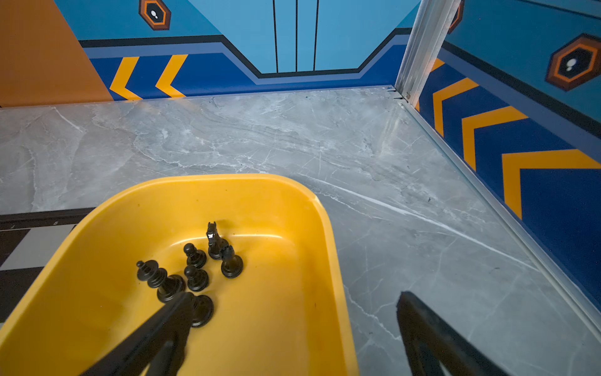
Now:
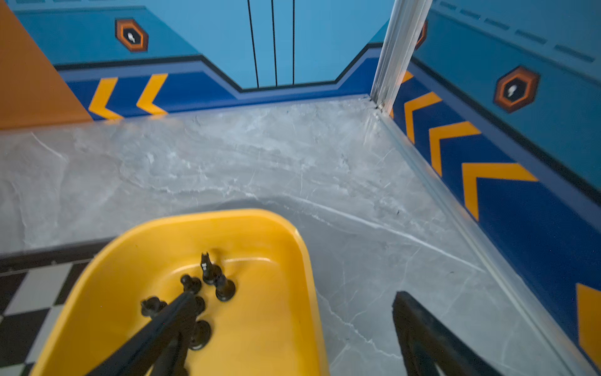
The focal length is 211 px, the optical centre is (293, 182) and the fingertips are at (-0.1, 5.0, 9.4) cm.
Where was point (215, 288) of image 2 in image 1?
[221, 262]
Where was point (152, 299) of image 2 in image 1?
[150, 261]
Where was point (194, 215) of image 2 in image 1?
[203, 176]
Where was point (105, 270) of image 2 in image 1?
[100, 228]
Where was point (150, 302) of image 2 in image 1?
[147, 264]
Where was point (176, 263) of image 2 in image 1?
[180, 234]
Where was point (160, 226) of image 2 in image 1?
[164, 184]
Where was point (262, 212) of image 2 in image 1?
[280, 177]
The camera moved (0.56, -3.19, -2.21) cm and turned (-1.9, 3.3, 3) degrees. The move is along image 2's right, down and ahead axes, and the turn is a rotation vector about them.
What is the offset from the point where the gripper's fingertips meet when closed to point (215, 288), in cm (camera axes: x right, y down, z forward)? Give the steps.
Match in image 1: (221, 262)
Lens distortion: small, but non-square pixels can throw off triangulation
Estimated depth ≈ 20.1 cm
Right of the camera ≈ -7.4 cm
Down from the camera ≈ 9.5 cm
Offset = (right, down, depth) - fingertips = (-7.4, 9.5, 20.1) - (-0.1, 5.0, 9.4) = (-7.3, 4.5, 10.7) cm
Between the fingers? no
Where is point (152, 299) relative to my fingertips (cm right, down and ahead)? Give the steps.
Match in image 1: (150, 261)
Lens distortion: small, but non-square pixels can throw off triangulation
Estimated depth ≈ 15.9 cm
Right of the camera ≈ -10.6 cm
Down from the camera ≈ 8.3 cm
Offset = (right, down, depth) - fingertips = (-10.6, 8.3, 15.9) - (-0.1, 5.0, 9.4) = (-10.5, 3.3, 6.5) cm
Between the fingers? no
